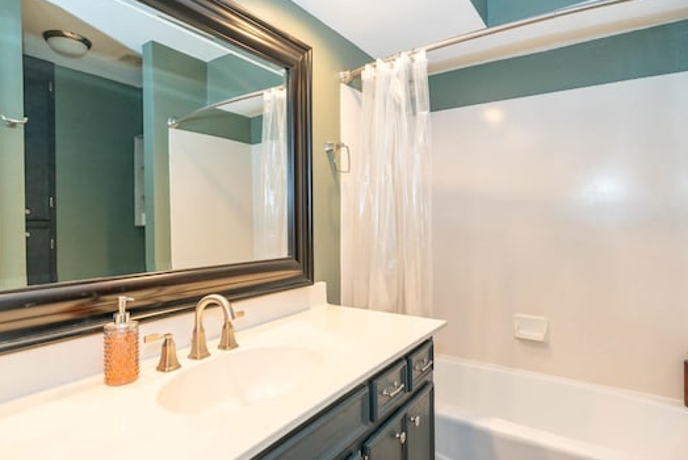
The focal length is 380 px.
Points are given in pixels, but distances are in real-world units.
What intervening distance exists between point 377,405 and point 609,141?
6.14ft

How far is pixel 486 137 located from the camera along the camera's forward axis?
2347 millimetres

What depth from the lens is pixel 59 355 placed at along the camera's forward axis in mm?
905

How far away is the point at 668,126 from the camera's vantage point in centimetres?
187

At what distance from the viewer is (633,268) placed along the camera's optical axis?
6.48 feet

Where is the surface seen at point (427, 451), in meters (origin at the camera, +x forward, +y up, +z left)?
(1.40, -0.82, -0.31)

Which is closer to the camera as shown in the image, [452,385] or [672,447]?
[672,447]

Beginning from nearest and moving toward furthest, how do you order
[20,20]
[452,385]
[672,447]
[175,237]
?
[20,20], [175,237], [672,447], [452,385]

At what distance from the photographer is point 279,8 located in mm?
1579

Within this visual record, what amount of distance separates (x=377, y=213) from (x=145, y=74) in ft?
3.58

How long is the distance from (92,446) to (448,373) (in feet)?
6.91

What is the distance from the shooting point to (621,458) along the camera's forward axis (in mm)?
1413

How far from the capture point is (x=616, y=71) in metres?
1.98

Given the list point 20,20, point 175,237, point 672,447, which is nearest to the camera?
point 20,20

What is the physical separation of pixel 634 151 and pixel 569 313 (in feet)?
3.00

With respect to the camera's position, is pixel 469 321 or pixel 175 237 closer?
pixel 175 237

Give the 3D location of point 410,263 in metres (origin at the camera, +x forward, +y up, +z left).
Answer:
(1.82, -0.16, -0.32)

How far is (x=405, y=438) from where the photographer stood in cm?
123

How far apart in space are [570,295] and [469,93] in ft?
4.38

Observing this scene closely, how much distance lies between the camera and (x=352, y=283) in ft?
6.37

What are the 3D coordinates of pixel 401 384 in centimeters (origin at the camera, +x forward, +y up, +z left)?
(122, -50, -18)

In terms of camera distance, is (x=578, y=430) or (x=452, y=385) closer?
(x=578, y=430)

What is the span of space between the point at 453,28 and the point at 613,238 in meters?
1.37
